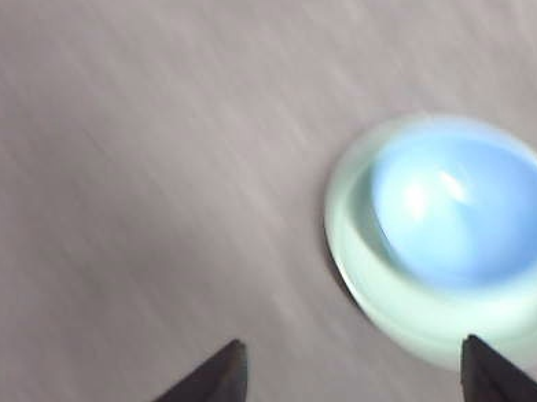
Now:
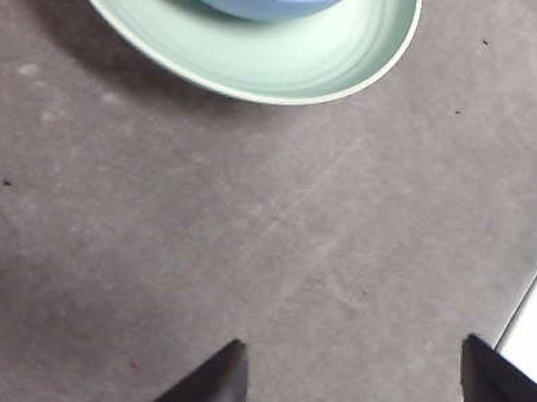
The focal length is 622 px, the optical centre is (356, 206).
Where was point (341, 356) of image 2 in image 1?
out of view
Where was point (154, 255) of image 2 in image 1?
out of view
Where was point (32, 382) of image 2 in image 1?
out of view
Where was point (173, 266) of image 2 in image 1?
out of view
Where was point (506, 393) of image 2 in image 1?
on the gripper
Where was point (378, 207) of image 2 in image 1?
out of view
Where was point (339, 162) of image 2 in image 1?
out of view
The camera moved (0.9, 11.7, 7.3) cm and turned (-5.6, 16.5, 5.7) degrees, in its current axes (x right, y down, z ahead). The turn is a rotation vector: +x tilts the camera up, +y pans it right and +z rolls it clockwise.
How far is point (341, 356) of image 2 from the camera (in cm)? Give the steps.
Match in image 1: out of view, so can't triangulate
Depth ≈ 33.5 cm
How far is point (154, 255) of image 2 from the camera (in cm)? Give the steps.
Match in image 1: out of view, so can't triangulate
Depth ≈ 31.9 cm
